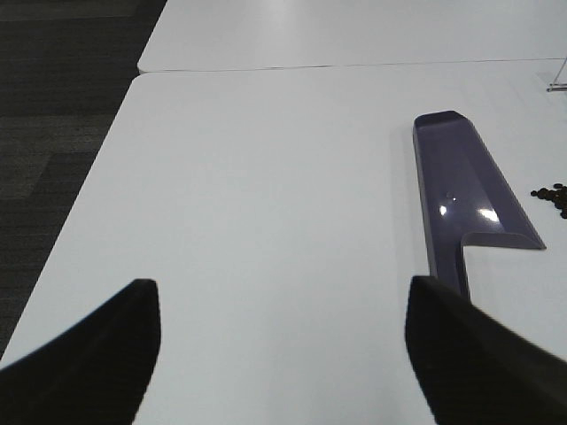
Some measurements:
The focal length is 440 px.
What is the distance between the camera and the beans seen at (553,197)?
The z-distance from the camera to the beans seen at (553,197) is 18.3 inches.

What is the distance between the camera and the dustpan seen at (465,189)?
The z-distance from the camera to the dustpan seen at (465,189) is 18.4 inches.

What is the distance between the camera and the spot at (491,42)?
The z-distance from the camera to the spot at (491,42) is 26.7 inches.

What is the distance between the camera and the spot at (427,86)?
The z-distance from the camera to the spot at (427,86) is 24.1 inches.

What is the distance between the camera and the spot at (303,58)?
The z-distance from the camera to the spot at (303,58) is 26.6 inches.

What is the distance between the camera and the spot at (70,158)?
The z-distance from the camera to the spot at (70,158) is 69.3 inches.

